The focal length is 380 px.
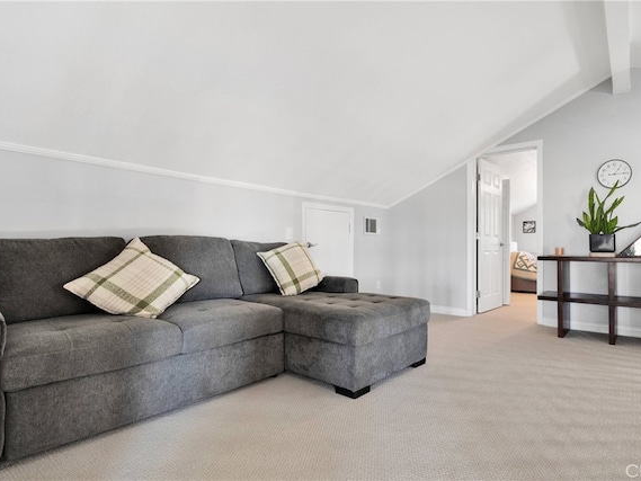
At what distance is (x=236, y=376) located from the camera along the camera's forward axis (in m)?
2.17

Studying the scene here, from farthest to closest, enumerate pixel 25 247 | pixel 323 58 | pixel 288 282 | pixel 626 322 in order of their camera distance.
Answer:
pixel 626 322 → pixel 288 282 → pixel 323 58 → pixel 25 247

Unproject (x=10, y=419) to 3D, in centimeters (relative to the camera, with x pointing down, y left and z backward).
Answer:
(68, 117, -146)

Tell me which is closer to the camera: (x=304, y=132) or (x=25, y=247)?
(x=25, y=247)

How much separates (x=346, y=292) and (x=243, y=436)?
161 centimetres

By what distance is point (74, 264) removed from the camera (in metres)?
2.19

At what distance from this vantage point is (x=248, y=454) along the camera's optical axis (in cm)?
155

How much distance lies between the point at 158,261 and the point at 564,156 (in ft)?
13.6

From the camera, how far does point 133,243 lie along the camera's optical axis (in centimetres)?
242

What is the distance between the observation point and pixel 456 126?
12.5ft

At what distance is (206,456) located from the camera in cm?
154

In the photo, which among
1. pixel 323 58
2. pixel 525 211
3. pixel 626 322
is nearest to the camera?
pixel 323 58

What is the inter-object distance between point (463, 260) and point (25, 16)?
4.37 meters

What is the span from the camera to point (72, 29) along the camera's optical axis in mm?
1840

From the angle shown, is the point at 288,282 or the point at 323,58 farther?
the point at 288,282

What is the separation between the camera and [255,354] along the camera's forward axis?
227cm

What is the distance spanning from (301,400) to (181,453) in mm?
707

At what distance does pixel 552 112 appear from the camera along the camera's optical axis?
411cm

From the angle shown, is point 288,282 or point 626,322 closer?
point 288,282

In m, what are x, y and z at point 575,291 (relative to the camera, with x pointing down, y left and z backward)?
(0.54, -2.72, -3.97)

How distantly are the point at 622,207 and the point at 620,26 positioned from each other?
5.99ft

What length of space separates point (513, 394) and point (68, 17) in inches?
119

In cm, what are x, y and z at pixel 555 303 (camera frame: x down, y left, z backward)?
(69, -258, -408)
